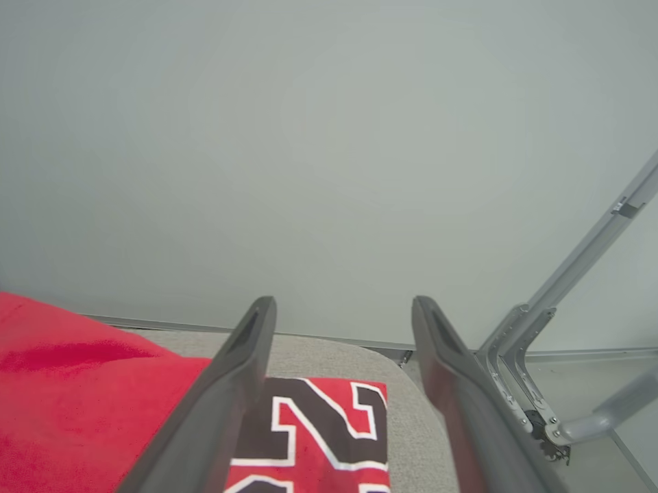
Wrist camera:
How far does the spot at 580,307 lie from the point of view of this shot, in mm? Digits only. 699
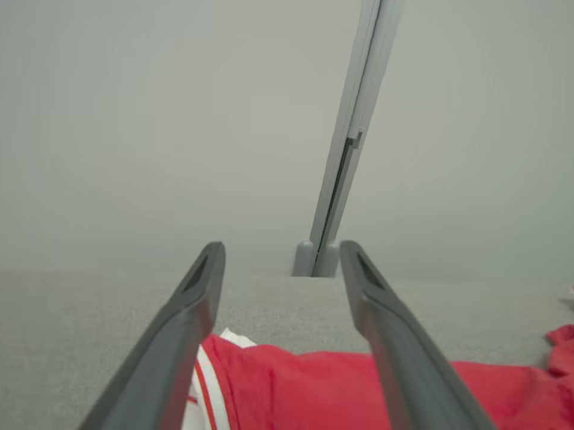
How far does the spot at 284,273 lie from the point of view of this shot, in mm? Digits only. 716
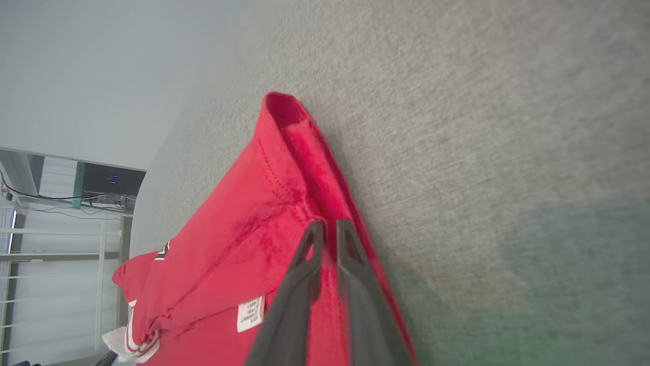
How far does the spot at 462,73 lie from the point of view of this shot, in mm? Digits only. 95
